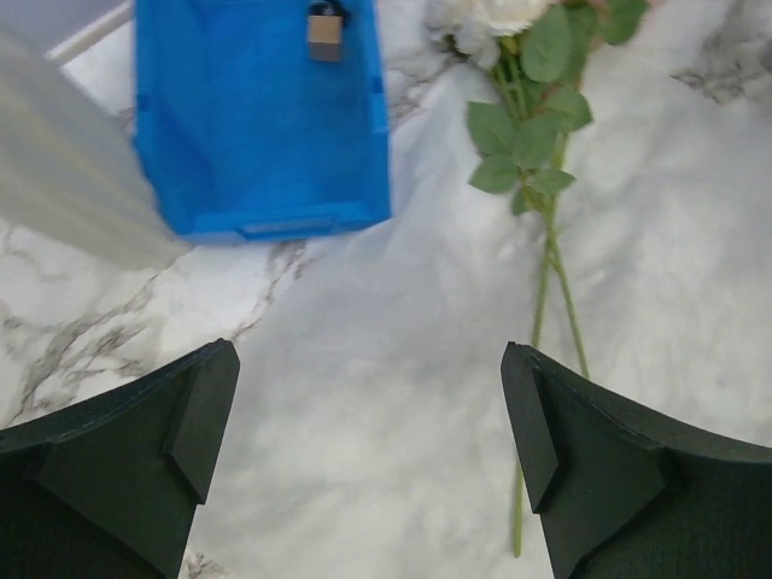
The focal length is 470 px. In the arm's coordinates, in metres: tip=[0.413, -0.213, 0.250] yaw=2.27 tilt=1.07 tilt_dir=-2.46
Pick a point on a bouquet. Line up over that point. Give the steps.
Bouquet: pixel (532, 45)
Going straight down, the gripper lands at: (371, 377)
Error right in the image ≈ 0.121 m
Error up in the image ≈ 0.248 m
Image right, in the arm's axes = (cos(yaw), sin(yaw)) = (cos(2.27), sin(2.27)) = (-0.644, 0.765)
Image up, in the arm's axes = (-sin(yaw), cos(yaw)) = (-0.765, -0.644)
Move = error right × image right + error up × image up = 0.121 × (-0.644, 0.765) + 0.248 × (-0.765, -0.644) = (-0.268, -0.067) m
New position = tip + move = (0.413, -0.213) + (-0.268, -0.067) = (0.145, -0.280) m
Length of the move = √((-0.268)² + (-0.067)²) = 0.276 m
Already lined up (within 0.02 m)? 0.276 ≥ 0.02, so no
